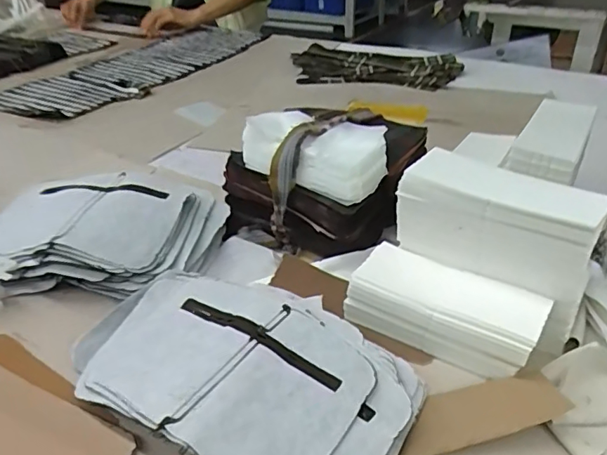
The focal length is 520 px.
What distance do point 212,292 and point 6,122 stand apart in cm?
69.8

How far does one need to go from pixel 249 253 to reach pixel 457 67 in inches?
30.38

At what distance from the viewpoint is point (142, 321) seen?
1.404ft

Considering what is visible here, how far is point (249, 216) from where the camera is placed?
1.881 ft

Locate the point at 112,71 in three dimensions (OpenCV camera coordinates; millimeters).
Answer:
(-454, -370, 1227)

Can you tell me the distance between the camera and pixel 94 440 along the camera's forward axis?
1.185 feet

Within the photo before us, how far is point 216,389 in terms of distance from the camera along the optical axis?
345mm

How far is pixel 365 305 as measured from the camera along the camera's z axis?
1.471ft

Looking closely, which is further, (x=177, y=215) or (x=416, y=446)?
(x=177, y=215)

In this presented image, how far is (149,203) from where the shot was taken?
1.749 feet

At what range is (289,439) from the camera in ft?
1.061

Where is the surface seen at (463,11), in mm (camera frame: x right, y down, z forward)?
(349, -472, 1127)

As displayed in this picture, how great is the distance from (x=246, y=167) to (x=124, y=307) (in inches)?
7.88

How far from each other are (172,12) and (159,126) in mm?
667

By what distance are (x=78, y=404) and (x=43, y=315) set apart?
0.426 feet

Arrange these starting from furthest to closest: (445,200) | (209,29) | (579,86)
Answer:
1. (209,29)
2. (579,86)
3. (445,200)

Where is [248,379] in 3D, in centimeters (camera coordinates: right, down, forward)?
(-3.8, 10.4, 35.3)

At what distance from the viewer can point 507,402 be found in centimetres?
36.6

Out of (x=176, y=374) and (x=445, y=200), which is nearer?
(x=176, y=374)

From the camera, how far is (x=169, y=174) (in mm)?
739

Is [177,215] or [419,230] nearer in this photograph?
[419,230]

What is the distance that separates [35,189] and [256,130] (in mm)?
267

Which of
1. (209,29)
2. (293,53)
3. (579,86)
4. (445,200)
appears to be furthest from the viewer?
(209,29)
